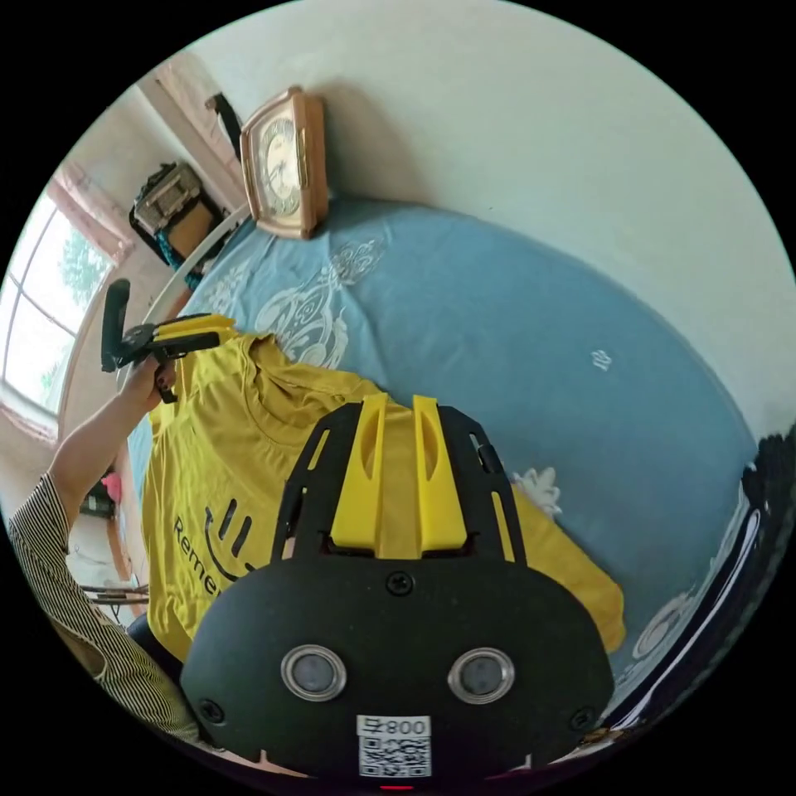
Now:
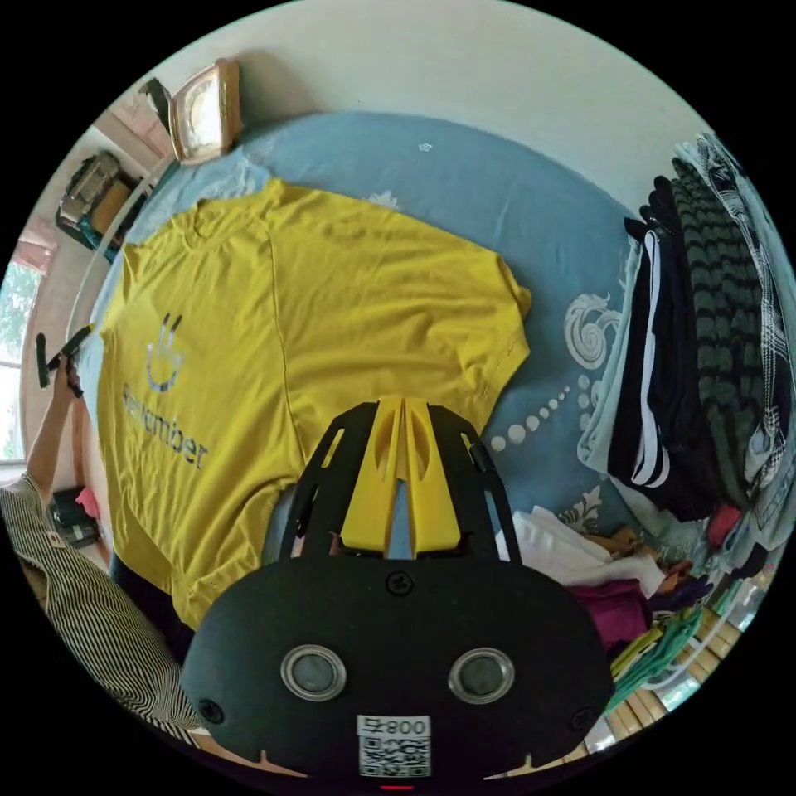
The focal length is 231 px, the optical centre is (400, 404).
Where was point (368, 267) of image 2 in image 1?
hidden
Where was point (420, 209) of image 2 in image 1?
[578, 513]
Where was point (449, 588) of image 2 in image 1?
on the gripper
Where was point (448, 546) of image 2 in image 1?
on the gripper
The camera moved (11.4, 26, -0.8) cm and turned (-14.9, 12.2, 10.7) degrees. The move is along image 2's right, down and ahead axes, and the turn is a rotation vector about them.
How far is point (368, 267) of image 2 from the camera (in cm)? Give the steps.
Same point in image 1: hidden, so can't triangulate
Depth: about 22.0 cm
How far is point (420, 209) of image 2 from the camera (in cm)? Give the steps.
Same point in image 1: (578, 513)
Lens distortion: too large to triangulate
Depth: about 22.3 cm
